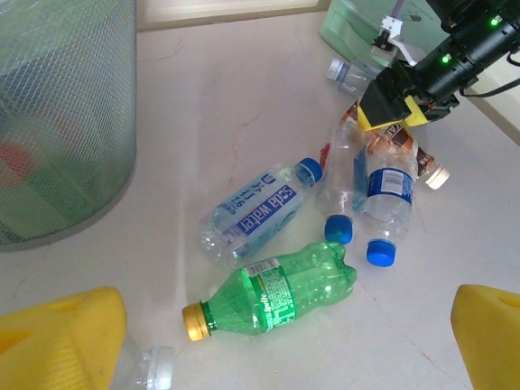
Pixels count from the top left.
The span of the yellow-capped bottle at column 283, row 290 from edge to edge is 6cm.
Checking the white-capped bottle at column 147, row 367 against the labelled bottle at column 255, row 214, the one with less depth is the white-capped bottle.
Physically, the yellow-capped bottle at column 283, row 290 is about 15cm in length.
